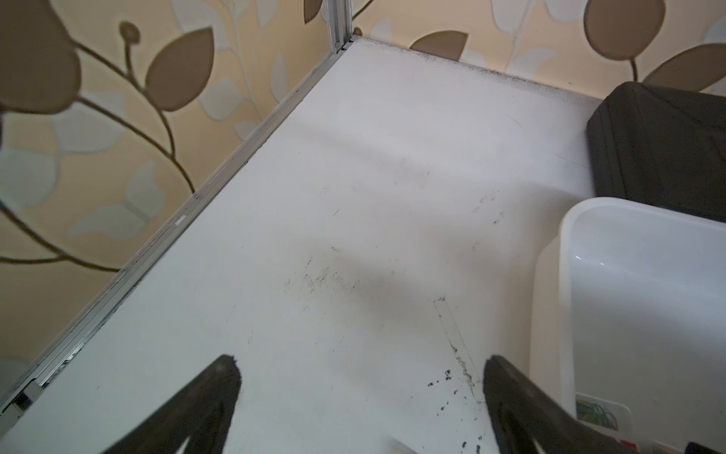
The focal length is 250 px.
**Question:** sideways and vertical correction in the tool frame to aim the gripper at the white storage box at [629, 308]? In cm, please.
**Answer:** 24.7 to the right / 8.1 down

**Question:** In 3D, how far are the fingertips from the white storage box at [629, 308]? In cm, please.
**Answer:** 28.5

